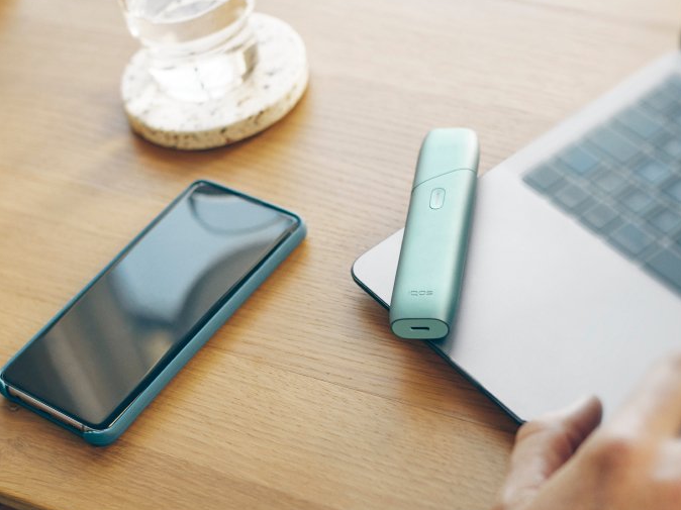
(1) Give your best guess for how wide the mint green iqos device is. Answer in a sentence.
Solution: The width across the mint green iqos device works out to 3.1 cm.
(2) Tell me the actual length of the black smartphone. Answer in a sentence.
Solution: The longest measurement of the black smartphone is around 15.1 cm.
